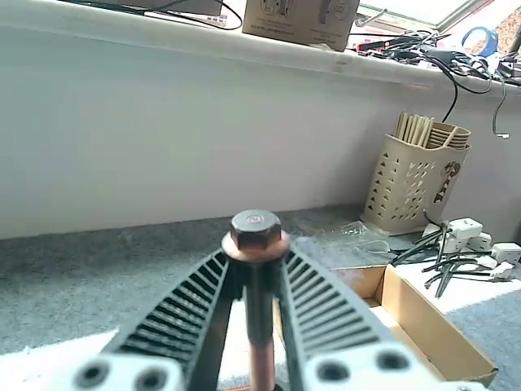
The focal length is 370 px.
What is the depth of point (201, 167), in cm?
52.0
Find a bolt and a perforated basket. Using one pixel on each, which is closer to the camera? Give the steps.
Bolt: at (256, 230), depth ≈ 11.4 cm
Perforated basket: at (415, 177), depth ≈ 58.5 cm
Depths: 11.4 < 58.5
Answer: bolt
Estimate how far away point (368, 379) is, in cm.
7.0
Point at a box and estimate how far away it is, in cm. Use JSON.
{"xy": [308, 22], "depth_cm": 51.2}
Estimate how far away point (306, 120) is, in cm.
57.1
